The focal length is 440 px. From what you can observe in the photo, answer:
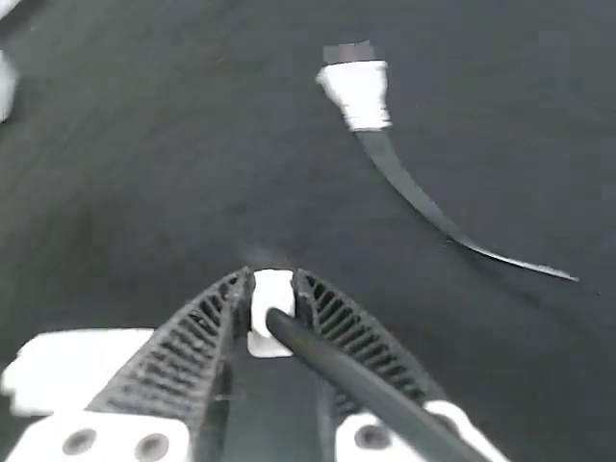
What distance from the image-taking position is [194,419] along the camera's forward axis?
7.8cm

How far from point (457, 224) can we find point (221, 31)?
0.18 metres

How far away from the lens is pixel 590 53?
27.3cm

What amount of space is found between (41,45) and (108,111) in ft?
0.20

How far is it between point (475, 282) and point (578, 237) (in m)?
0.06

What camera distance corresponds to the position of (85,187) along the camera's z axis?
8.83 inches

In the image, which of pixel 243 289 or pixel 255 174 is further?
pixel 255 174

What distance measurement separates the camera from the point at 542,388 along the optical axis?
0.20 metres

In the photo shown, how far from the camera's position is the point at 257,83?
25.2cm

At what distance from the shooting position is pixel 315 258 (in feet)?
0.72

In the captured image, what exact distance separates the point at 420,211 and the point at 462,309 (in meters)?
0.05

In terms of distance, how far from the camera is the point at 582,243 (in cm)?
22.9

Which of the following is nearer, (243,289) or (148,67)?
(243,289)

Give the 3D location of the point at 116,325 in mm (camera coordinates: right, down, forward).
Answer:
(-85, 47, 202)

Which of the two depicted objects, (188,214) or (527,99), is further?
(527,99)

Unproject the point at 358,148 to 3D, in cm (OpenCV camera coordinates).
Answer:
(3.1, -4.2, 24.1)

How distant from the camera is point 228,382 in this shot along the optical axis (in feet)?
0.31
